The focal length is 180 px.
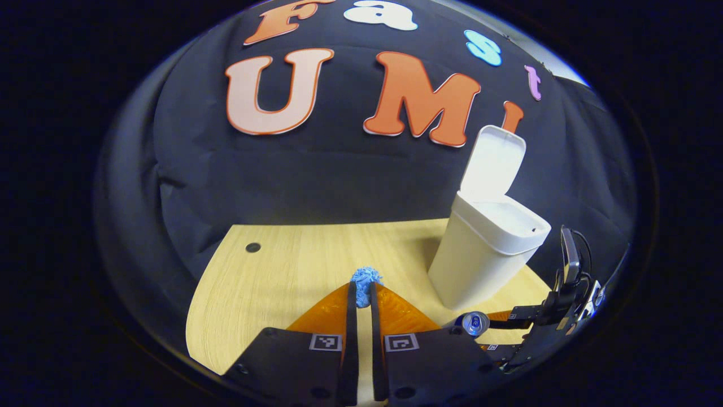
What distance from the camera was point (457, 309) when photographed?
1.198 ft

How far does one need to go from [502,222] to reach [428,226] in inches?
13.97

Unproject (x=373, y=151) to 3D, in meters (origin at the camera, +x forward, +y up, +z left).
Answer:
(0.492, 0.181, -0.031)

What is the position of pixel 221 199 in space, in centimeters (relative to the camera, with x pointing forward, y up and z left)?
(45.9, 2.8, 45.6)

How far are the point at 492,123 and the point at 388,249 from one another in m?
0.671

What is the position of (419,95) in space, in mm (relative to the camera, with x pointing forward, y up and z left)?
(401, 357, -163)

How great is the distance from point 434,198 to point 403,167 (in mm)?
209

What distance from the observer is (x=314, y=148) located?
451 millimetres

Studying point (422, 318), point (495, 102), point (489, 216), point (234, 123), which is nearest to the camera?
point (422, 318)

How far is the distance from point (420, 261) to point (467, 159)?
45.2 centimetres

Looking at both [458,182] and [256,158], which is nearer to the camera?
[256,158]

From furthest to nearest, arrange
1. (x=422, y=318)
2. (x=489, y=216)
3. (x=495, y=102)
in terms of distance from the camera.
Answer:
(x=495, y=102) → (x=489, y=216) → (x=422, y=318)

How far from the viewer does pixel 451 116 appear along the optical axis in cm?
45.5

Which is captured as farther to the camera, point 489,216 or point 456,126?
point 456,126

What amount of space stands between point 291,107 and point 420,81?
1.176 ft

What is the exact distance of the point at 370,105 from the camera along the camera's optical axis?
1.324 feet

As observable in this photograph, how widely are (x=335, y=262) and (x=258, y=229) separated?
316 millimetres

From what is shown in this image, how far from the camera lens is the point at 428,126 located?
471 millimetres

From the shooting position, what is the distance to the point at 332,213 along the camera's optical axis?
1.983 feet

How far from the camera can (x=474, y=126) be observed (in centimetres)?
48.8

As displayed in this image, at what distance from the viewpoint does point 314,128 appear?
41.3 cm

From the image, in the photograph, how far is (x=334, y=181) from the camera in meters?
0.528
